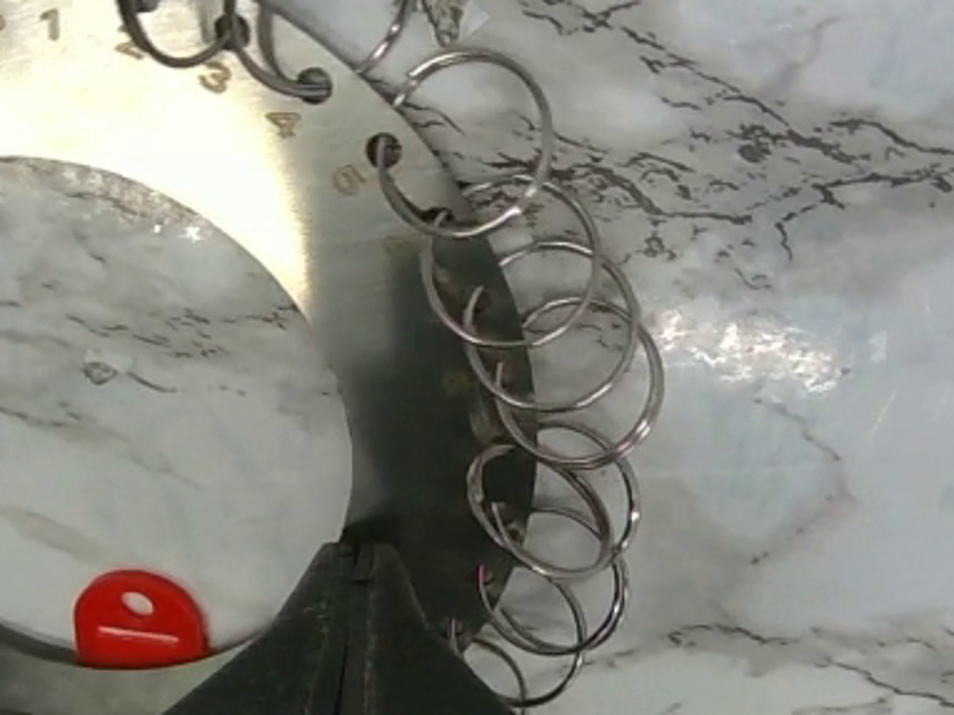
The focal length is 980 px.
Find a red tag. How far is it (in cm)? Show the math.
Location: (138, 621)
Edges: (73, 618), (203, 618)
Size in pixels = 203 - 73 = 130 px
True size: about 2.3 cm
Depth = focal length * true size / size in pixels = 980 * 2.3 / 130 = 17.3 cm
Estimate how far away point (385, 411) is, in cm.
14.1
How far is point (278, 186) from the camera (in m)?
0.127
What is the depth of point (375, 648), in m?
0.100
